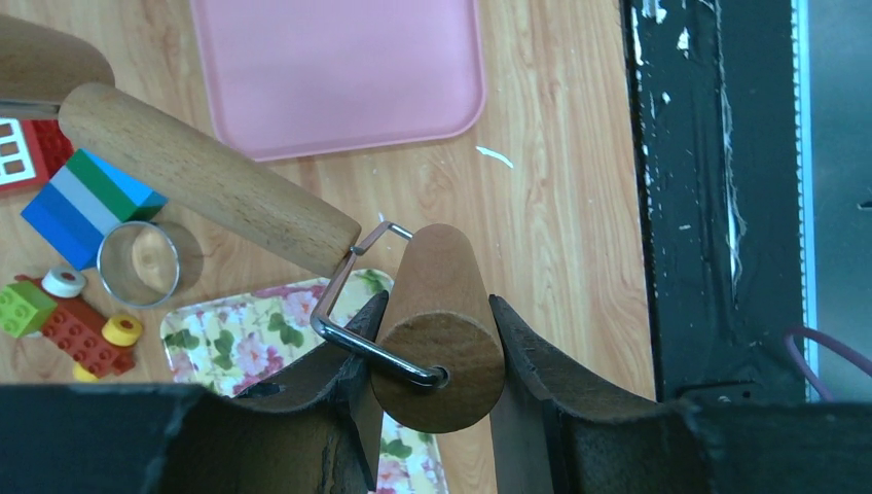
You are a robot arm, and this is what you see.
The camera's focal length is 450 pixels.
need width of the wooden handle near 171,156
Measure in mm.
20 millimetres
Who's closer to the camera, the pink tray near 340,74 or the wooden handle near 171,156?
the wooden handle
